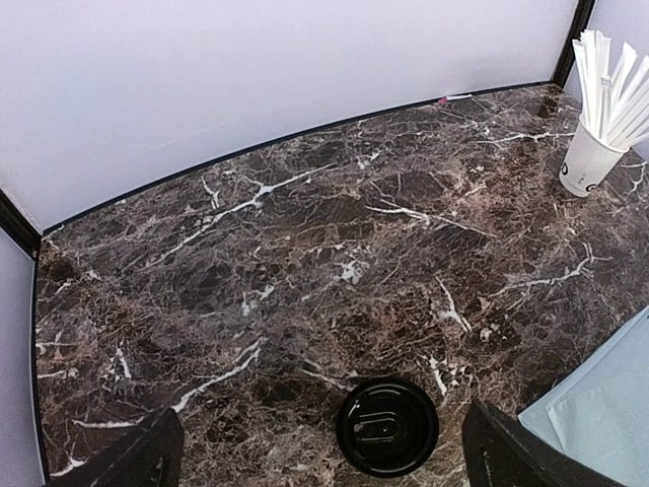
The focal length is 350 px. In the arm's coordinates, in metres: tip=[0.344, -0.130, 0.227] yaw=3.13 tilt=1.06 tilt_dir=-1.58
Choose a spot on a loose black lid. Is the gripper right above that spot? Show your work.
Loose black lid: at (387, 427)
Going straight down, the gripper lands at: (326, 455)
Error right in the image ≈ 0.055 m
Error up in the image ≈ 0.022 m
Image right, in the arm's axes = (cos(yaw), sin(yaw)) = (cos(3.13), sin(3.13)) = (-1.000, 0.012)
Image up, in the arm's axes = (-sin(yaw), cos(yaw)) = (-0.012, -1.000)
Move = error right × image right + error up × image up = 0.055 × (-1.000, 0.012) + 0.022 × (-0.012, -1.000) = (-0.055, -0.021) m
Target = tip + move = (0.344, -0.130) + (-0.055, -0.021) = (0.289, -0.151) m
Distance to move = √((-0.055)² + (-0.021)²) = 0.059 m
Lined up (within 0.02 m)? 0.059 ≥ 0.02, so no
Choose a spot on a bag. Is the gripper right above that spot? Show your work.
Bag: at (598, 416)
Going straight down, the gripper lands at: (326, 455)
Error right in the image ≈ 0.292 m
Error up in the image ≈ -0.010 m (as if seen from straight overhead; perspective puts the point's pixel above the landing spot)
Image right, in the arm's axes = (cos(yaw), sin(yaw)) = (cos(3.13), sin(3.13)) = (-1.000, 0.012)
Image up, in the arm's axes = (-sin(yaw), cos(yaw)) = (-0.012, -1.000)
Move = error right × image right + error up × image up = 0.292 × (-1.000, 0.012) + (-0.010) × (-0.012, -1.000) = (-0.292, 0.014) m
Target = tip + move = (0.344, -0.130) + (-0.292, 0.014) = (0.052, -0.116) m
Distance to move = √((-0.292)² + 0.014²) = 0.292 m
Lined up (within 0.02 m)? 0.292 ≥ 0.02, so no
